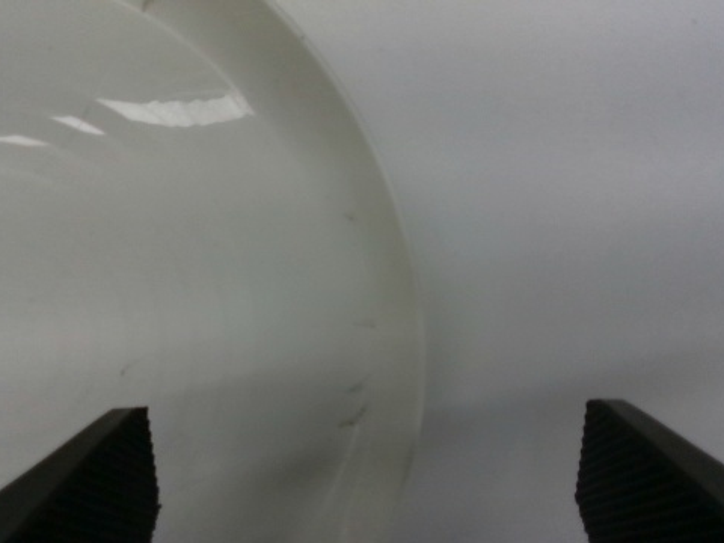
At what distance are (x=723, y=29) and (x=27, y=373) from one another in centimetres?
16.4

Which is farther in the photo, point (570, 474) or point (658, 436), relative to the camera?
point (570, 474)

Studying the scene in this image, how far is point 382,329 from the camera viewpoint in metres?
0.146

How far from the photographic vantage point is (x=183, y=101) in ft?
0.462

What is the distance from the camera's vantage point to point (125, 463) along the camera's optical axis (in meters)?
0.104

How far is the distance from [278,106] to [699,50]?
8.9cm

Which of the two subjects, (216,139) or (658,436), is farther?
(216,139)

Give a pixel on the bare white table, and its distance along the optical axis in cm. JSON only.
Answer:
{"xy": [619, 196], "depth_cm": 14.8}

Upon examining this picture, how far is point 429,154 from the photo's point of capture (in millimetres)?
145

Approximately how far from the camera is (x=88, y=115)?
140 mm

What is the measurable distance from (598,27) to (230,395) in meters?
0.110

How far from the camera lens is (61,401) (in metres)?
0.145

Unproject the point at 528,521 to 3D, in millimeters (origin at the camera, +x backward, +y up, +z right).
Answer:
(-154, -56, 37)

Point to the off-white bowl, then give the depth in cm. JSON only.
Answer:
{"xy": [89, 272], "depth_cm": 14.2}

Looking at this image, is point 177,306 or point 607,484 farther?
point 177,306

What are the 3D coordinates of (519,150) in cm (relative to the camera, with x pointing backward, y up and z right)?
(-14.6, 2.6, 3.3)

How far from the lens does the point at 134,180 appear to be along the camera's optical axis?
0.141 m

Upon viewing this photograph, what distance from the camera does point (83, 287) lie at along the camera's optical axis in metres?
0.143
